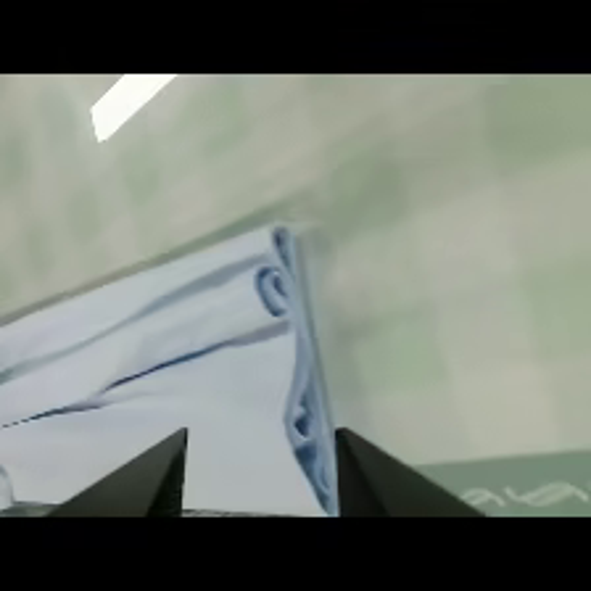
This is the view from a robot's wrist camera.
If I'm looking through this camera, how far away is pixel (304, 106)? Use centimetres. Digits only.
31.9

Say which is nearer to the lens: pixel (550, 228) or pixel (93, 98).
pixel (550, 228)

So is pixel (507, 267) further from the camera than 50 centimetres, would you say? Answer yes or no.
no

